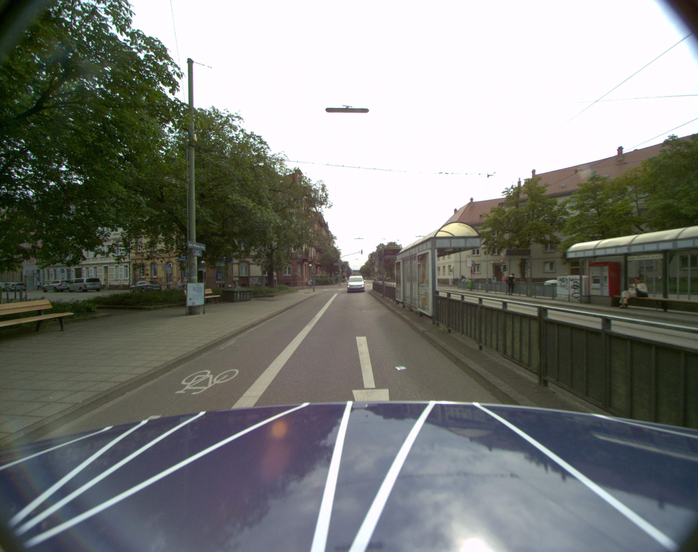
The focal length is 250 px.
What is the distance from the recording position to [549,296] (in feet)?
48.3

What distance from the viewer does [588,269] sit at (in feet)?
38.9

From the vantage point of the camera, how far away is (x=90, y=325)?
808 centimetres

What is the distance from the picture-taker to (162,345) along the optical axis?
5983 millimetres

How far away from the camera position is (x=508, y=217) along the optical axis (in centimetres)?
3607

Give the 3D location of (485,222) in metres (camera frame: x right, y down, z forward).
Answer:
(20.81, -8.68, 37.81)

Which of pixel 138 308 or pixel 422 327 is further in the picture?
pixel 138 308

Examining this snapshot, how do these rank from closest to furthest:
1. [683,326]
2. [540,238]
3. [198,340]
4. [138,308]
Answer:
[198,340] < [683,326] < [138,308] < [540,238]

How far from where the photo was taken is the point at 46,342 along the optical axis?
609 cm

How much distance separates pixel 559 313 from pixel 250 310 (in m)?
13.9

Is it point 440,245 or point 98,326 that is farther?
point 98,326

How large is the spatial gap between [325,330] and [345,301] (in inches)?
352

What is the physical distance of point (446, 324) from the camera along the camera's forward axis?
19.3 feet

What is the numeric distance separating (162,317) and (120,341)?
389cm

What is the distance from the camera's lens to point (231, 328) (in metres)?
8.02

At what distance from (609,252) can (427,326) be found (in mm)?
9109

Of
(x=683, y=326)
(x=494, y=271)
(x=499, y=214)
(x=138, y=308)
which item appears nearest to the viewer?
(x=683, y=326)

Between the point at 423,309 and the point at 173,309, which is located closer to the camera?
the point at 423,309

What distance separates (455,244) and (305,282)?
36.3 metres

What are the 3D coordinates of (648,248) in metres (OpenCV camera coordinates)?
(10.59, -1.07, 8.72)

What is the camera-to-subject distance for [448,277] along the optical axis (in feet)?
150

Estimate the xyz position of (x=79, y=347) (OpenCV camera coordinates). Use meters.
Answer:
(-6.31, 1.60, 5.70)

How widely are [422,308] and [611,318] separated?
7640mm
